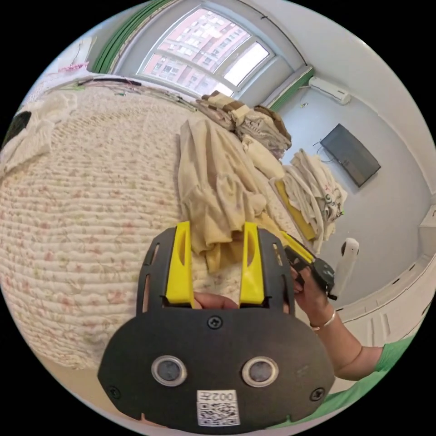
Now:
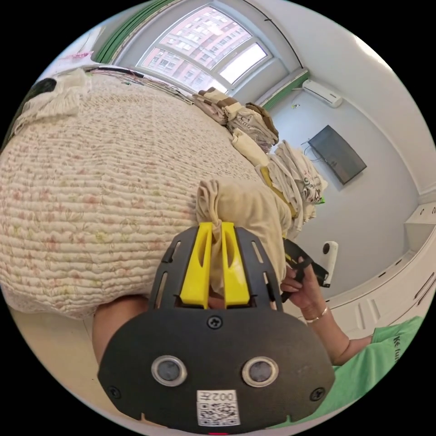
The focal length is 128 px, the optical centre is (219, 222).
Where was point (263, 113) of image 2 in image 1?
[273, 116]
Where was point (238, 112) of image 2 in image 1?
[246, 116]
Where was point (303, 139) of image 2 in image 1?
[314, 140]
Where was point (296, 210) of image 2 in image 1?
[316, 232]
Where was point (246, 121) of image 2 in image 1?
[256, 126]
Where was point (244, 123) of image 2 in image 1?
[254, 128]
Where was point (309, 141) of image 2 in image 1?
[320, 142]
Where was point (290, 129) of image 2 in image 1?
[301, 129]
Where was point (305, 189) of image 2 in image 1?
[327, 208]
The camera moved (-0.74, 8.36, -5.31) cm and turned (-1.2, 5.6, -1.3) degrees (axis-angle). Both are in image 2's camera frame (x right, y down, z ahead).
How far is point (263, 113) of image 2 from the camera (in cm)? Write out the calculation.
Match in image 1: (273, 116)
Lens distortion: too large to triangulate
Estimated depth ≈ 63.5 cm
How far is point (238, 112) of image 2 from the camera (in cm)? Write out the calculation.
Match in image 1: (246, 116)
Lens distortion: too large to triangulate
Estimated depth ≈ 73.8 cm
